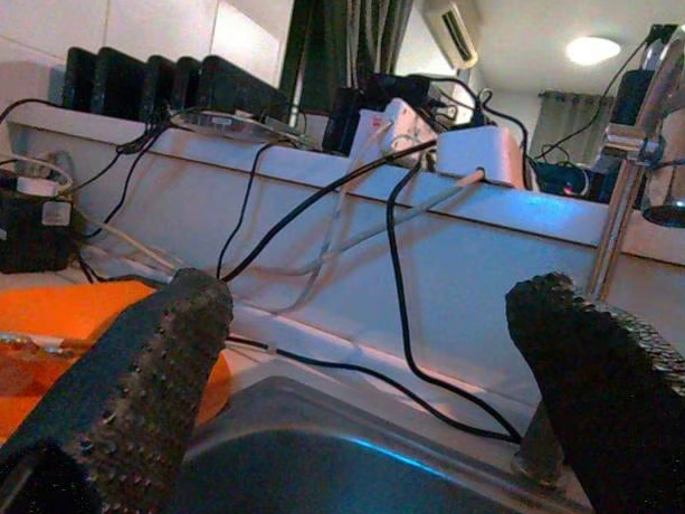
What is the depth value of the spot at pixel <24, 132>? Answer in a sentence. The image puts the spot at pixel <24, 132> at a depth of 29 in.
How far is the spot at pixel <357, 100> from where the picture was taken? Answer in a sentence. The spot at pixel <357, 100> lies at roughly 21 in from the camera.
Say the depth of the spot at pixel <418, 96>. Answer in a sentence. The distance between the lens and the spot at pixel <418, 96> is 19 in.
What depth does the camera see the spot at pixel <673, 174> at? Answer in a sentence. The distance from the camera to the spot at pixel <673, 174> is 7 in.
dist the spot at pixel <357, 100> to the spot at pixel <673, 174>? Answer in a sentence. As the crow flies, the spot at pixel <357, 100> to the spot at pixel <673, 174> is 16 in.
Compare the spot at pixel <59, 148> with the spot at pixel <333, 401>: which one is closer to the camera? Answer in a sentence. Out of the spot at pixel <59, 148> and the spot at pixel <333, 401>, closest to the camera is the spot at pixel <333, 401>.
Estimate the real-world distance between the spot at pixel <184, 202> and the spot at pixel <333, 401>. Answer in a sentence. The spot at pixel <184, 202> and the spot at pixel <333, 401> sit about 13 in from each other.
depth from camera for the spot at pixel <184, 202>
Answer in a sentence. The estimated depth of the spot at pixel <184, 202> from the camera is 23 in.
